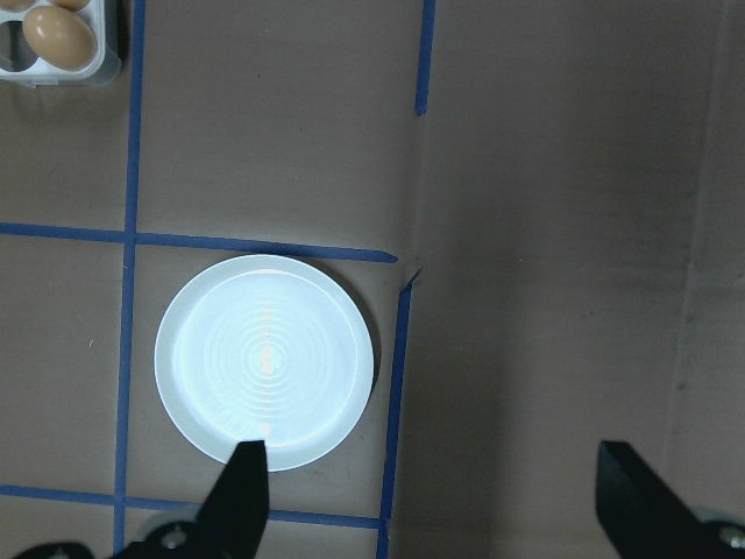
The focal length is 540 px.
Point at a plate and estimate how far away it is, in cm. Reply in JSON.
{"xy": [265, 360], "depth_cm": 46.2}
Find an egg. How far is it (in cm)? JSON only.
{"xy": [62, 35], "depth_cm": 39.2}
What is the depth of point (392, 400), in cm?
46.5
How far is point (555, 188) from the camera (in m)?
0.445
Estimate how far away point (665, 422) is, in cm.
46.0
